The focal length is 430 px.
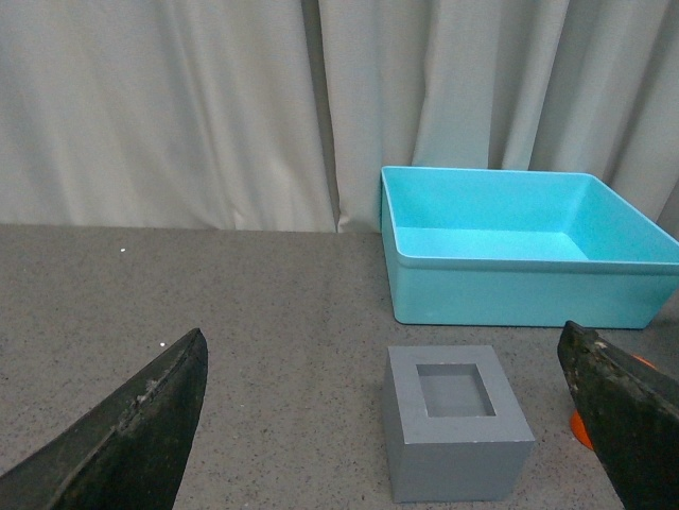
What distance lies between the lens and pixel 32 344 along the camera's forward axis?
446 mm

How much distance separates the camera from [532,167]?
63.9cm

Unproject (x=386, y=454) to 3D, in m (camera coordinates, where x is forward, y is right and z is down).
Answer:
(0.354, 0.040, 0.162)

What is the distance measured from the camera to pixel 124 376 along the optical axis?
414 millimetres

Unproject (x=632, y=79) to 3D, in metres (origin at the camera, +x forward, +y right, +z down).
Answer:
(0.568, 0.398, -0.247)

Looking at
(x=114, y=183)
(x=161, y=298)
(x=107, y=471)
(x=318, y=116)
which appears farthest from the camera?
(x=114, y=183)

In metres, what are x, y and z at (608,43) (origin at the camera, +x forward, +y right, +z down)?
(0.530, 0.341, -0.275)

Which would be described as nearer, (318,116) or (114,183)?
(318,116)

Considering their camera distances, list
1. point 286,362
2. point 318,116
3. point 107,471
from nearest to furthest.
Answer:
point 107,471 → point 286,362 → point 318,116

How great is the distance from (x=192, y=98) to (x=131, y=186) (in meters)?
0.165

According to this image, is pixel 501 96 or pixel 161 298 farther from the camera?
pixel 501 96

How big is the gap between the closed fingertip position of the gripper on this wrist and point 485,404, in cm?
25.2

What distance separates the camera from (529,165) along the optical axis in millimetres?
639

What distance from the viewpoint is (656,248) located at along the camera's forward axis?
1.596ft

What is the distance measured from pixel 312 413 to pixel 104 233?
460 millimetres

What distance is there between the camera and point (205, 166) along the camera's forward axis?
0.610 meters

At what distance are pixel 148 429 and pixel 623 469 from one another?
0.292ft

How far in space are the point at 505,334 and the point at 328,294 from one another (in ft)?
0.699

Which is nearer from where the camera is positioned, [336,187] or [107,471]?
[107,471]

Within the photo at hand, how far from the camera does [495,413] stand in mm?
299

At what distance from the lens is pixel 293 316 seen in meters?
0.496

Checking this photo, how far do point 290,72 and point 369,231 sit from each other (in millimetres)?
251

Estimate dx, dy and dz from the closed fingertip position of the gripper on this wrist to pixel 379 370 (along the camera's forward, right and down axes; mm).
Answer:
(329, 31, 92)

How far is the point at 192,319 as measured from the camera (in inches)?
19.12

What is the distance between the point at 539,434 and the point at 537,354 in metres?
0.104

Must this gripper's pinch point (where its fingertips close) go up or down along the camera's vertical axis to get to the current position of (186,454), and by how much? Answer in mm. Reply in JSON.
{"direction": "down", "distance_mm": 22}

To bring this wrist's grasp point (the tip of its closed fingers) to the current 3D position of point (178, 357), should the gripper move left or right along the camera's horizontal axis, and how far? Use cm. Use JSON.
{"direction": "left", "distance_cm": 4.2}
